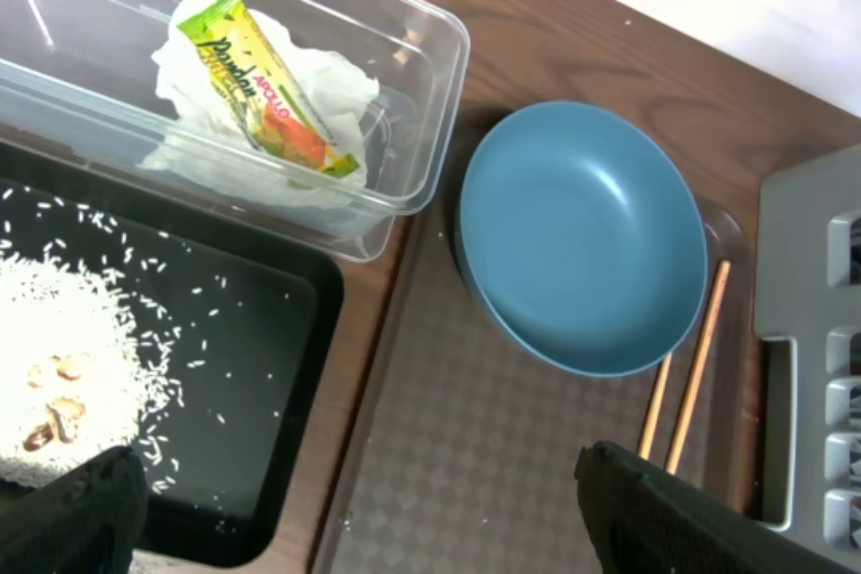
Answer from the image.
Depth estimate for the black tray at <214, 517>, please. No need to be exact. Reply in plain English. The range from the camera to the black tray at <214, 517> is 0.31 m.
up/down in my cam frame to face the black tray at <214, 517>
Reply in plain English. To face the black tray at <214, 517> head-on, the arm should shift in its camera frame down.
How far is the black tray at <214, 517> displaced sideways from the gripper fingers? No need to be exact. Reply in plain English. The horizontal offset in the image from the tool tip to the black tray at <214, 517> is 0.09 m left.
